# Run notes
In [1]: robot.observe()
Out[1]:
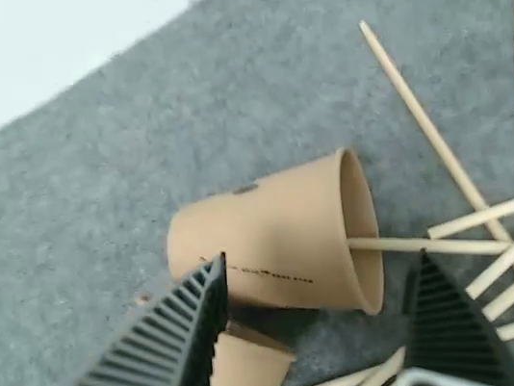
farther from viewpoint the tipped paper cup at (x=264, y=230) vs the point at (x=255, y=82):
point at (x=255, y=82)
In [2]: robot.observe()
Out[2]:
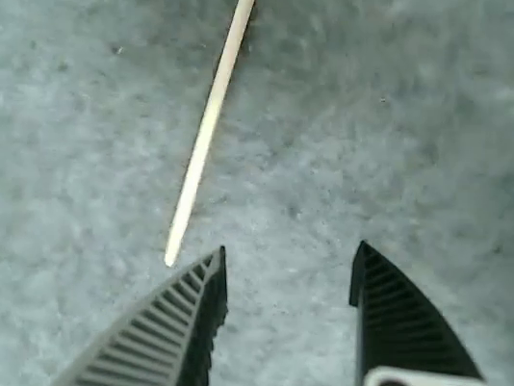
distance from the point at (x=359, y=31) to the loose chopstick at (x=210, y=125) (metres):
0.07
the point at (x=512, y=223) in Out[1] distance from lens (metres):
0.20
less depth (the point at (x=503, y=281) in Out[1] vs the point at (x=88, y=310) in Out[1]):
point at (x=503, y=281) in Out[1]
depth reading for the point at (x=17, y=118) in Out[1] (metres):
0.35
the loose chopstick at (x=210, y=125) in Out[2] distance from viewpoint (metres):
0.19
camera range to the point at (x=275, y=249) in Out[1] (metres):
0.17
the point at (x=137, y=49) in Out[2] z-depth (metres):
0.19
